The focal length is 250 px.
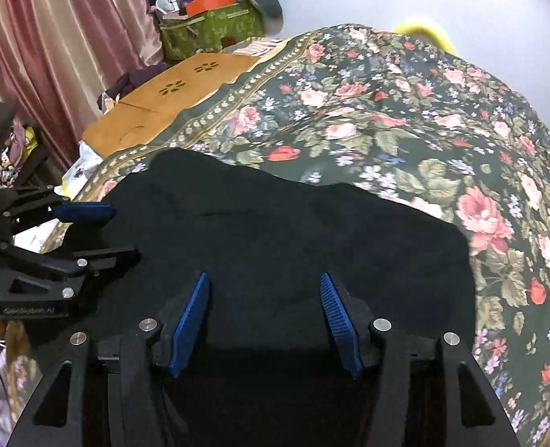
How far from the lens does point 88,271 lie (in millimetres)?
119

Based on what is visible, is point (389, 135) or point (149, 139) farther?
point (149, 139)

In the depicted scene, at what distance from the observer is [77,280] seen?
0.356 feet

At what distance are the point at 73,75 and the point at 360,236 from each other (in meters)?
1.63

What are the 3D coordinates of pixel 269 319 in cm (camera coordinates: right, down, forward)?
(-0.2, 4.6, 11.2)

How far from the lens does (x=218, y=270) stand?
0.14 m

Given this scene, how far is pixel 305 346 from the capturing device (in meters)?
0.10

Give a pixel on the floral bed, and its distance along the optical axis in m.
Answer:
(410, 111), 0.335 m

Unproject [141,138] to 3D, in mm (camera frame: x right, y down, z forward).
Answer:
(-278, -178, 444)

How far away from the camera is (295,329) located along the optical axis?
107 millimetres

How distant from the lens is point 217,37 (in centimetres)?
105.2

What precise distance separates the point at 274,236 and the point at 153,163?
0.16 m

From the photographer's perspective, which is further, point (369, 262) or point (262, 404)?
point (369, 262)

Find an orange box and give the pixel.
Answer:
(210, 4)

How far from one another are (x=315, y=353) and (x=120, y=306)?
0.388 ft

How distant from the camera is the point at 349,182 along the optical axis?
0.17 metres

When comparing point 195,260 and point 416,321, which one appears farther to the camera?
point 195,260

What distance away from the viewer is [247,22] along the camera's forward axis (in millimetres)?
1131

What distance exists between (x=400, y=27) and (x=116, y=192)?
139.2cm
